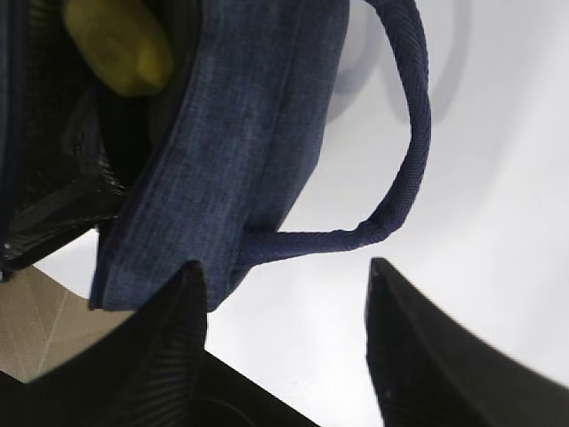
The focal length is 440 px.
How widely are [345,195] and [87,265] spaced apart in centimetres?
24.3

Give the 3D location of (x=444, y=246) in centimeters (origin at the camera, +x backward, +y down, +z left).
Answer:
(-30.7, 3.5, -11.1)

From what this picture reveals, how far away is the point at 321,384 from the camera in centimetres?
33.9

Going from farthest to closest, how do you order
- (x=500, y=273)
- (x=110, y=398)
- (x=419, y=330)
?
1. (x=500, y=273)
2. (x=419, y=330)
3. (x=110, y=398)

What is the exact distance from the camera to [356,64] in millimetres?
319

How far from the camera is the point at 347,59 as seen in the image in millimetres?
320

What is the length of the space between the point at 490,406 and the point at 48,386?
0.207 feet

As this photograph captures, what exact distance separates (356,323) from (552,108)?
199mm

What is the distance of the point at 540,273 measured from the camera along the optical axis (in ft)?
0.948

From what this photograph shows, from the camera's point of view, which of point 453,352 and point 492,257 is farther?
point 492,257

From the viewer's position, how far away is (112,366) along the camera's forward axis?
71mm

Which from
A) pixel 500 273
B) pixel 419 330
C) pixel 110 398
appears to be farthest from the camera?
pixel 500 273

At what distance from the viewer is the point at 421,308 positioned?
9.2 cm

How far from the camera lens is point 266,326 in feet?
1.148

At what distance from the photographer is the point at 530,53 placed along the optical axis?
0.289 metres

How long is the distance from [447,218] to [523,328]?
0.285ft

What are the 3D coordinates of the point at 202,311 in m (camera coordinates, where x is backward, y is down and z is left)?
(-0.114, 0.030, 0.022)

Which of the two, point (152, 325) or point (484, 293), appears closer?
point (152, 325)

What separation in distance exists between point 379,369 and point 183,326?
0.157 ft

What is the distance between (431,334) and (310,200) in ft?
0.832

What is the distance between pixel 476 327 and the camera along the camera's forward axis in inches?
11.93

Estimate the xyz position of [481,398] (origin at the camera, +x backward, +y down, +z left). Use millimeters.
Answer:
(-61, 28, -27)

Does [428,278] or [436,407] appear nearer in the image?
[436,407]
